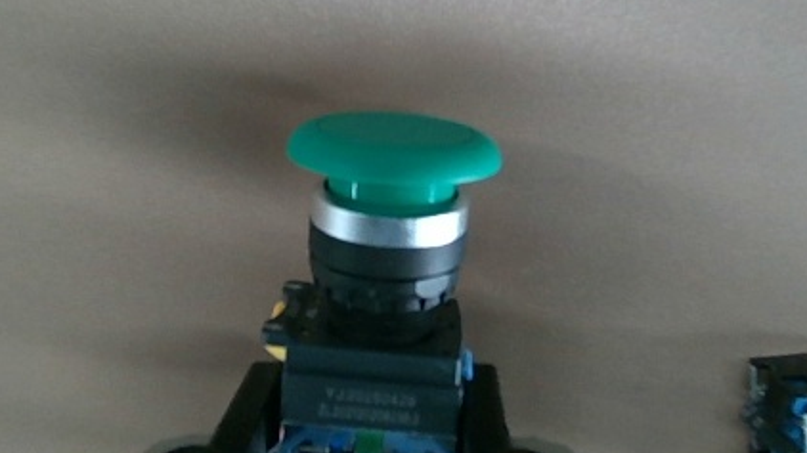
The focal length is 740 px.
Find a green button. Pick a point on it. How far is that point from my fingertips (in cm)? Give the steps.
Where the fingertips would meet: pixel (376, 409), depth ≈ 16.4 cm
Green button: pixel (402, 165), depth ≈ 13.5 cm
Forward = object depth − fingertip depth = 13.5 − 16.4 = -2.9 cm
Right of the fingertips ≈ 0.7 cm
Down from the fingertips ≈ -5.5 cm
Straight-line distance = √(forward² + right² + down²) = √((-2.9)² + 0.7² + (-5.5)²) = 6.3 cm
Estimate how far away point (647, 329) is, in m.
0.190
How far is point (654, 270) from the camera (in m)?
0.188
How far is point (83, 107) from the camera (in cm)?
17.9
